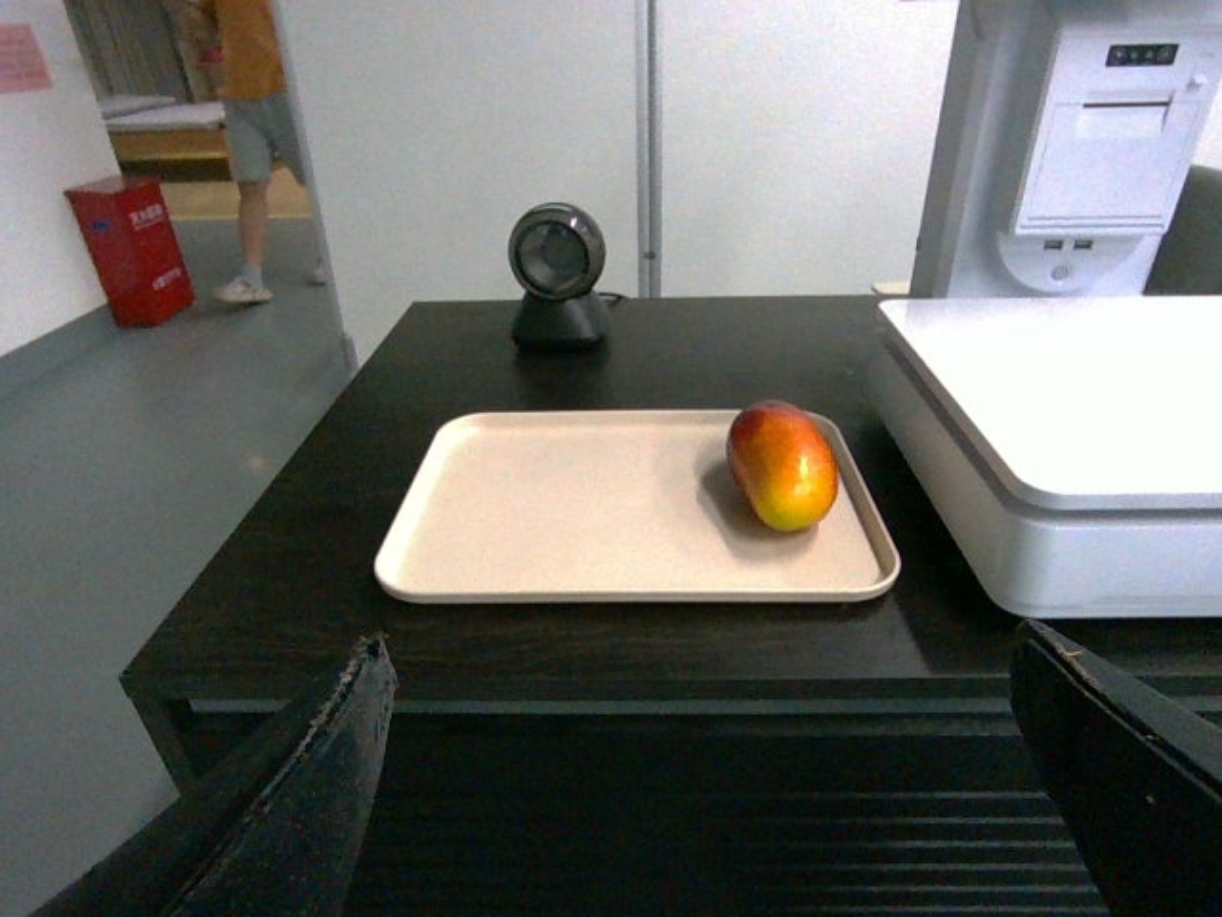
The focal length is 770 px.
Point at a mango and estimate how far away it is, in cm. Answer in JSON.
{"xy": [781, 467], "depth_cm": 45.7}
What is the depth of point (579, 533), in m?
0.486
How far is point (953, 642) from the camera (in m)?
0.395
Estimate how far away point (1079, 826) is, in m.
0.082
